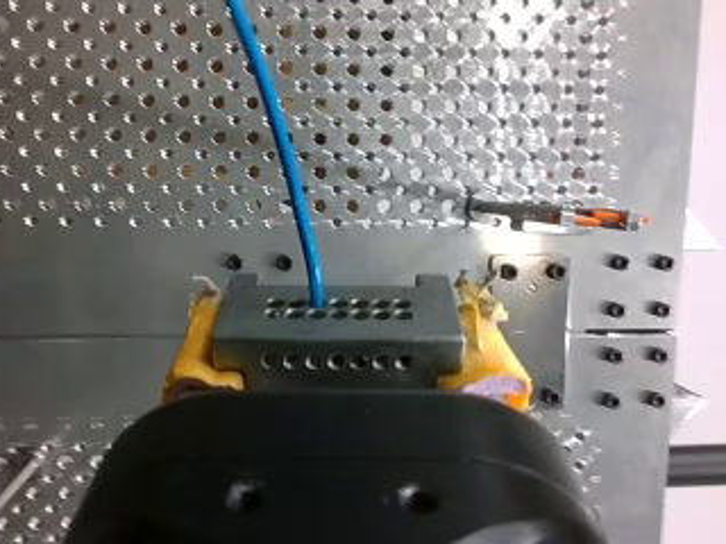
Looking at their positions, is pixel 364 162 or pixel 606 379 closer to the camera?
pixel 364 162

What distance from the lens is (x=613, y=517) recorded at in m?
0.465

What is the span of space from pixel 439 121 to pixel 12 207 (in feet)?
0.849

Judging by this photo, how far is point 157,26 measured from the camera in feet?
1.268

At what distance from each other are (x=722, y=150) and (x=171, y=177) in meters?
0.350

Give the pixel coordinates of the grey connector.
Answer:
[334, 329]

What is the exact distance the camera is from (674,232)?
442mm

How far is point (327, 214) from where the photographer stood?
414 mm

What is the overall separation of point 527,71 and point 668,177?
0.113 metres

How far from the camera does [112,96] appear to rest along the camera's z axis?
15.45 inches

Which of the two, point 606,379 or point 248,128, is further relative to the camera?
point 606,379

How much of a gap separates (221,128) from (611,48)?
9.44 inches

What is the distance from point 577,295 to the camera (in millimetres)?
440

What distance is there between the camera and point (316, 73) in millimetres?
404

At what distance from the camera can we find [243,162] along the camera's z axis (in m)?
0.404

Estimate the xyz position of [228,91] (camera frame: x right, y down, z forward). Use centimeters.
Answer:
(-7.9, -10.6, 39.7)

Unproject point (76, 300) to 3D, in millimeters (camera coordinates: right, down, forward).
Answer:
(-173, 17, 404)

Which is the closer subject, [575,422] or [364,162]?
[364,162]
